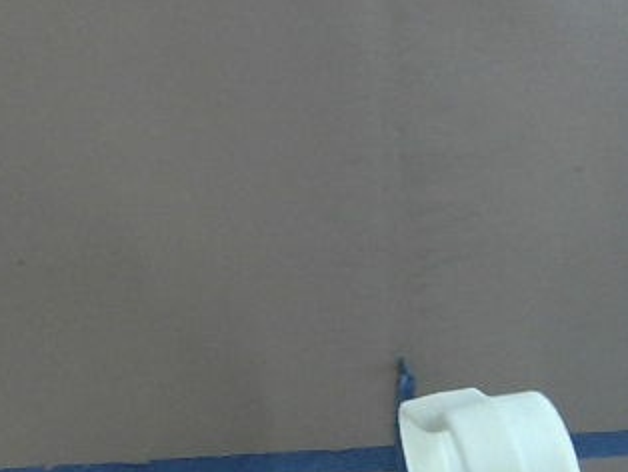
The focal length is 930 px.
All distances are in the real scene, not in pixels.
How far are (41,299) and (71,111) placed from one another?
0.073 m

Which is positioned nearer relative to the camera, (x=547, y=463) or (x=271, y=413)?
(x=547, y=463)

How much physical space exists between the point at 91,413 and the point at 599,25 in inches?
9.99

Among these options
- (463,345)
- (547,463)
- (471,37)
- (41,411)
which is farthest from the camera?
(471,37)

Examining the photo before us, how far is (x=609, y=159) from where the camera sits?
0.377 metres

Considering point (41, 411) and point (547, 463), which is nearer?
point (547, 463)

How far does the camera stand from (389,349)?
1.150ft

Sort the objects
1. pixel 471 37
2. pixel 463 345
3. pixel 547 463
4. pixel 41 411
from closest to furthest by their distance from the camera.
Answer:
pixel 547 463 → pixel 41 411 → pixel 463 345 → pixel 471 37

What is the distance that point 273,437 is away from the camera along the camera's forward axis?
0.339 meters

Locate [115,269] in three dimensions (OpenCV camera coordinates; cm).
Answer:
(-7.4, 1.2, 34.6)

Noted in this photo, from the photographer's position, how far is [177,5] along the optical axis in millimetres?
371

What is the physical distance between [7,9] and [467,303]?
0.210 m

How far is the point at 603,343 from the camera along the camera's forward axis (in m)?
0.360

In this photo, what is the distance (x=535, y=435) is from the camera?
17.9 cm

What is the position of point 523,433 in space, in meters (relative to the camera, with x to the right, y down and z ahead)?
(0.041, 0.038, 0.180)

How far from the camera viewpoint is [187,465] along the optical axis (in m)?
0.333

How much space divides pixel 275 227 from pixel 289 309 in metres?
0.032

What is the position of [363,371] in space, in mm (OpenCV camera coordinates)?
(18, 51, 348)

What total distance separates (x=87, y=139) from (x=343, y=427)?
146mm

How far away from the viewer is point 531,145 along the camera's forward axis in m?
0.374

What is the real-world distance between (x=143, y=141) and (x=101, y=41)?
43 mm

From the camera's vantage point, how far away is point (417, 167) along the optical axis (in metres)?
0.367

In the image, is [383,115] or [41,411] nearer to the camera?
[41,411]
